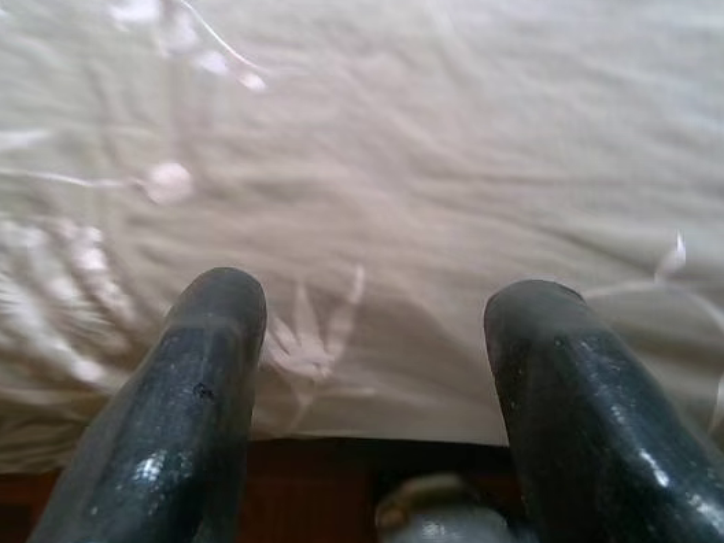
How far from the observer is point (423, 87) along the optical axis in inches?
10.50

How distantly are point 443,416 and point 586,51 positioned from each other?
0.189 m

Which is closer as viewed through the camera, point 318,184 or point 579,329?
point 579,329

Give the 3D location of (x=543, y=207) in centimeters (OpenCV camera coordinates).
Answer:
(8.1, -2.9, 25.3)

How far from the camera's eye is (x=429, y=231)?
0.252 metres

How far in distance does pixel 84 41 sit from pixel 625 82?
10.35 inches

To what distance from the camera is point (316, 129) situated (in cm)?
26.1

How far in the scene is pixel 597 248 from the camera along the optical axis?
0.820 ft

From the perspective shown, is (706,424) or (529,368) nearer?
(529,368)

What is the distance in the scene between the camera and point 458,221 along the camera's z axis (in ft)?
0.828

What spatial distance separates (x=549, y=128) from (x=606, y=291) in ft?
0.260

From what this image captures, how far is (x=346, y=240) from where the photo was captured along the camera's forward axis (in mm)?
251

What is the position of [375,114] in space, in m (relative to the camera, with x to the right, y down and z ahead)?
(0.006, -0.074, 0.263)

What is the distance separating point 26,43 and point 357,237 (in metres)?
0.191

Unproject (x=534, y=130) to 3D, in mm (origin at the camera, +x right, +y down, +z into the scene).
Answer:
(80, -65, 262)

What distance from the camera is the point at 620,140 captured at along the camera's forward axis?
26.0 cm

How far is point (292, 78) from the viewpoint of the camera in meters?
0.266

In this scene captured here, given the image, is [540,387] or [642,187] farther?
[642,187]

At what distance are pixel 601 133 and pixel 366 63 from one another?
115 millimetres

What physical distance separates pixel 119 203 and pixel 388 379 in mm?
148

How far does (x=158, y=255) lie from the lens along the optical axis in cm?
24.8
